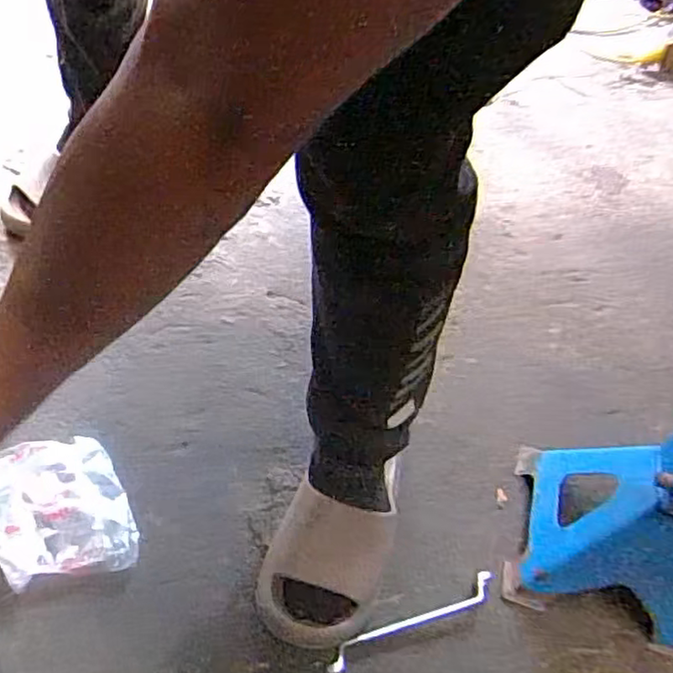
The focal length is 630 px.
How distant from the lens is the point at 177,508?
71.1cm

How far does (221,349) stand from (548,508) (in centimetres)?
44.5

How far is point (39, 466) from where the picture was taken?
2.276 ft

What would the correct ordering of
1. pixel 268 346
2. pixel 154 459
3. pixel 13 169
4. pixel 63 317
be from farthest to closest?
pixel 13 169, pixel 268 346, pixel 154 459, pixel 63 317

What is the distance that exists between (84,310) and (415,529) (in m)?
0.566

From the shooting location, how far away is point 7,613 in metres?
0.600

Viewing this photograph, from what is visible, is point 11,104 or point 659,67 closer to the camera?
point 11,104

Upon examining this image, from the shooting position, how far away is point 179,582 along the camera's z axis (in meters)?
0.650

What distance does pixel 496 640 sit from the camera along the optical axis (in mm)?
678

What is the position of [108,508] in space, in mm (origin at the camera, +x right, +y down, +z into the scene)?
(-264, 199, 675)

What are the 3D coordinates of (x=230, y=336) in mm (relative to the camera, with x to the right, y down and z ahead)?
(-156, 3, 875)

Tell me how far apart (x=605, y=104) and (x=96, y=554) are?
1.289 m

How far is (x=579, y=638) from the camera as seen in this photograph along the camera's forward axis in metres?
0.692

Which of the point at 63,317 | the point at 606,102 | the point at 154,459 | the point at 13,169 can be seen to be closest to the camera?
the point at 63,317

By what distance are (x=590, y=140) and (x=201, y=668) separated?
1177mm

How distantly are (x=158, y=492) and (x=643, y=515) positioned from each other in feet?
1.652

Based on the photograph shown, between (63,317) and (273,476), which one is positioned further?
(273,476)

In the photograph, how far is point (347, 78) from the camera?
0.239m

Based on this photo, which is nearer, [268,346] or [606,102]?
[268,346]

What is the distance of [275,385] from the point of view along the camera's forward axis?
0.843m

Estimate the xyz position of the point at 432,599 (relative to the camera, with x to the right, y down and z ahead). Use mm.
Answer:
(97, 290, 701)

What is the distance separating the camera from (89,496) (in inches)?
26.85

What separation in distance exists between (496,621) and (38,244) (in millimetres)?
618
